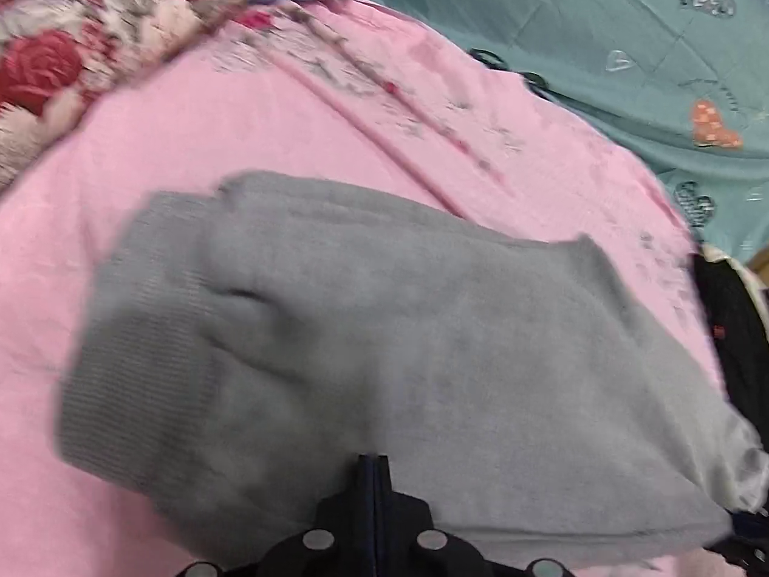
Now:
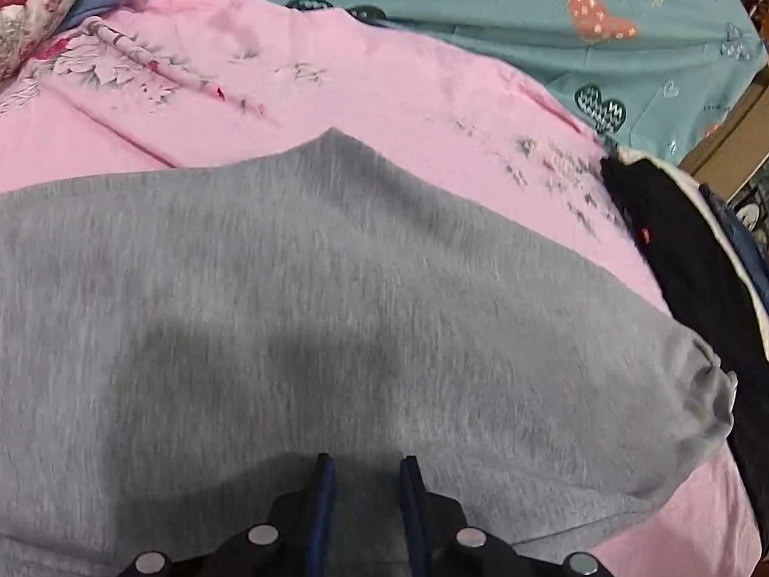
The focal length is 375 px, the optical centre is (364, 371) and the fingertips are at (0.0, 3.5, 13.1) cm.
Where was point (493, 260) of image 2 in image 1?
[653, 354]
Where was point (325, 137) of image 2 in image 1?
[580, 238]
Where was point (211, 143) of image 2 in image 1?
[467, 193]
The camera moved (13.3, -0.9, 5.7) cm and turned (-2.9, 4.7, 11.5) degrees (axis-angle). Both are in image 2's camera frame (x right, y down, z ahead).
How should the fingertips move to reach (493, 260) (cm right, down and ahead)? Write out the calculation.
Match in image 1: (653, 354)
Lens distortion: too large to triangulate
Depth by eye ≈ 19.7 cm
Right of the camera ≈ 7.3 cm
Down from the camera ≈ -6.3 cm
From the fingertips = (right, down, depth) - fingertips = (7.3, -6.3, 19.7) - (0.0, 3.5, 13.1) = (7.3, -9.8, 6.6) cm
Would closing now pinch that exact spot? no
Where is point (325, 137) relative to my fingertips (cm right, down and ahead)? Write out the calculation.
Match in image 1: (580, 238)
Lens distortion: too large to triangulate
Depth by eye ≈ 17.3 cm
Right of the camera ≈ -2.1 cm
Down from the camera ≈ -12.7 cm
From the fingertips = (right, down, depth) - fingertips = (-2.1, -12.7, 17.3) - (0.0, 3.5, 13.1) = (-2.1, -16.2, 4.2) cm
Would closing now pinch that exact spot? no
